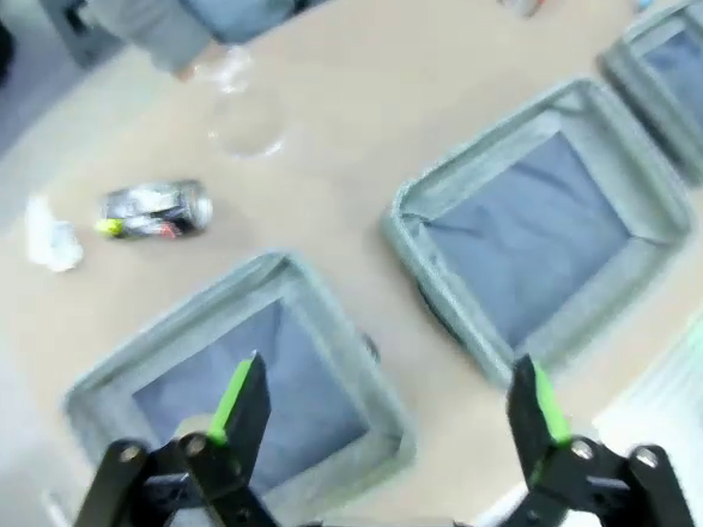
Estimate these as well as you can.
Q: How far from the camera would you say pixel (379, 391) is, in mm?
A: 394
Q: So how far away from us is pixel (282, 362) in this picture, in mm?
A: 418
Q: In this picture, how far from the camera is pixel (541, 193), in mm?
A: 438
